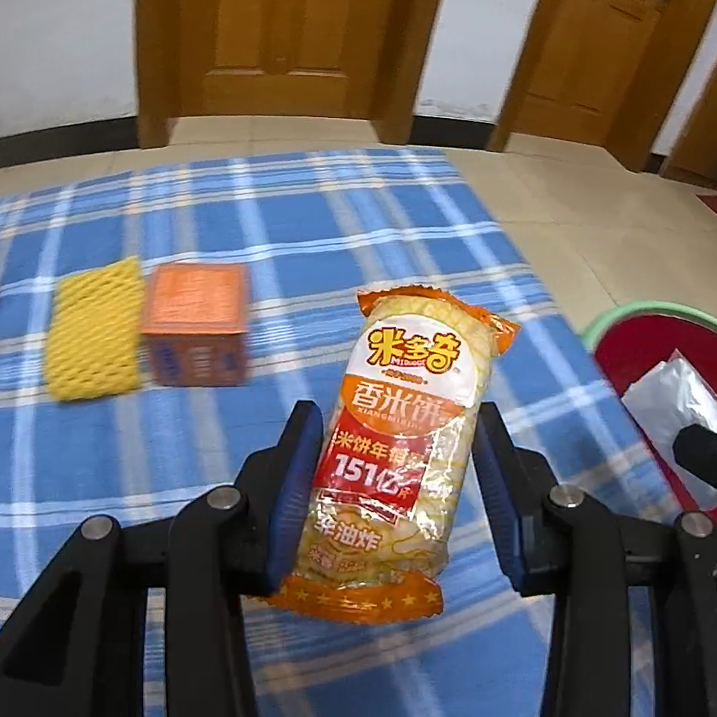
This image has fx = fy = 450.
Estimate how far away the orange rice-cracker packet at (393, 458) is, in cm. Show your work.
Physical size ≈ 3.6 cm
Opposite edges: (328, 439), (464, 479)
Apparent size = √((464 - 328)² + (479 - 439)²) = 142 px
Distance from the camera = focal length · physical size / apparent size = 450 · 3.6 / 142 = 11.4 cm
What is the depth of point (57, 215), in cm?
26.1
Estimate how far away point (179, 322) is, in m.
0.175
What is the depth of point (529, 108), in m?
1.867
